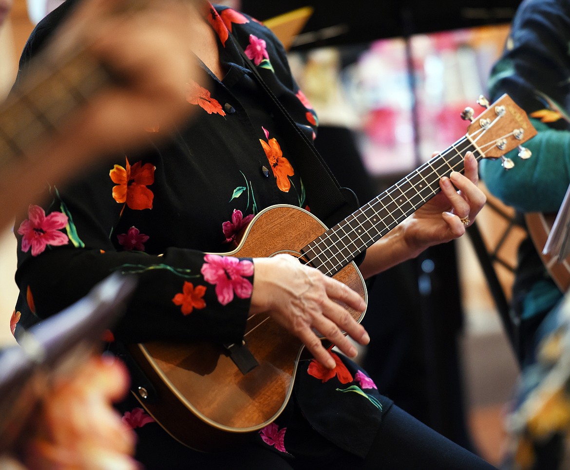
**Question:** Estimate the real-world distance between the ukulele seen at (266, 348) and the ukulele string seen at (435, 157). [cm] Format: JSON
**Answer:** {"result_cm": 35.5}

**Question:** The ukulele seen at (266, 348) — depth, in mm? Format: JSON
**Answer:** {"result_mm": 1135}

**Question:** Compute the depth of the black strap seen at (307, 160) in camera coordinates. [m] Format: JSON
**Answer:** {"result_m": 1.278}

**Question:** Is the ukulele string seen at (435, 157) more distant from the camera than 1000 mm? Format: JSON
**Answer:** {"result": true}

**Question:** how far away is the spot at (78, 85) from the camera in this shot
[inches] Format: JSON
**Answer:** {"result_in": 30.2}

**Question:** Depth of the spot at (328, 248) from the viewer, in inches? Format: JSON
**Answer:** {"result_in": 47.5}

